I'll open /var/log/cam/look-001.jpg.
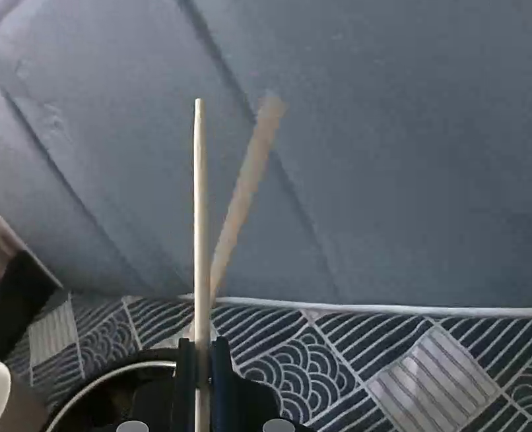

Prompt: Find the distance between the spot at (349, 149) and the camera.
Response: The spot at (349, 149) is at a depth of 9 in.

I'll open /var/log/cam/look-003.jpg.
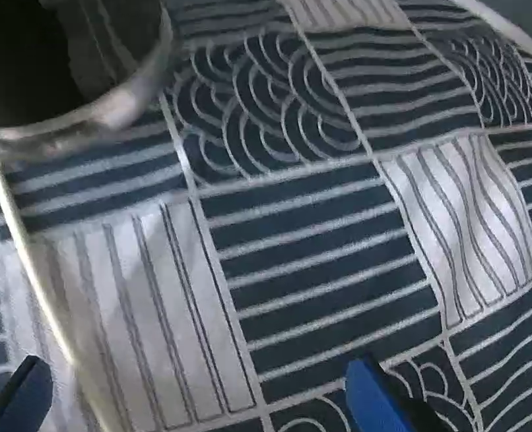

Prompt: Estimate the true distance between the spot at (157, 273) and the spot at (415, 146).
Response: As the crow flies, the spot at (157, 273) to the spot at (415, 146) is 5 in.

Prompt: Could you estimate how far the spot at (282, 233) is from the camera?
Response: The depth of the spot at (282, 233) is 6 in.

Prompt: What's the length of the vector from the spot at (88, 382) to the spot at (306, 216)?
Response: The distance separating the spot at (88, 382) and the spot at (306, 216) is roughly 4 in.

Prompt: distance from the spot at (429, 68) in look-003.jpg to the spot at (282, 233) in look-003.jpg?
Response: The real-world distance between the spot at (429, 68) in look-003.jpg and the spot at (282, 233) in look-003.jpg is approximately 5 in.

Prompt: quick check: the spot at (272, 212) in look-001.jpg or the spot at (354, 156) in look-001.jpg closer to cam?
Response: Comparing how far the spot at (272, 212) in look-001.jpg and the spot at (354, 156) in look-001.jpg are from the camera, the nearer is the spot at (354, 156) in look-001.jpg.

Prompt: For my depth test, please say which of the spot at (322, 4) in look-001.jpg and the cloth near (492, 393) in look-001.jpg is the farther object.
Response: In terms of distance to the camera, between the spot at (322, 4) in look-001.jpg and the cloth near (492, 393) in look-001.jpg the larger belongs to the cloth near (492, 393) in look-001.jpg.

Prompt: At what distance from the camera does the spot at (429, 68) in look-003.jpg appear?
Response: The depth of the spot at (429, 68) in look-003.jpg is 7 in.

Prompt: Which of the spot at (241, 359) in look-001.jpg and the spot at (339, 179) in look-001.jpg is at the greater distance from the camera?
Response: Comparing the spot at (339, 179) in look-001.jpg and the spot at (241, 359) in look-001.jpg, the more distant object is the spot at (241, 359) in look-001.jpg.

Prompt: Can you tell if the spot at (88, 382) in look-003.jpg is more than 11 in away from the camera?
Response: Nope

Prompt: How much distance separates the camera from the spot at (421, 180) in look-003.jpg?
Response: The distance between the camera and the spot at (421, 180) in look-003.jpg comes out to 6 in.

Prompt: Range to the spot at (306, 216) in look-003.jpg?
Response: The spot at (306, 216) in look-003.jpg is at a depth of 6 in.

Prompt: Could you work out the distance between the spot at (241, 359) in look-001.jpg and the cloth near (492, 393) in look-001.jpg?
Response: A string stretched from the spot at (241, 359) in look-001.jpg to the cloth near (492, 393) in look-001.jpg would measure 8 in.

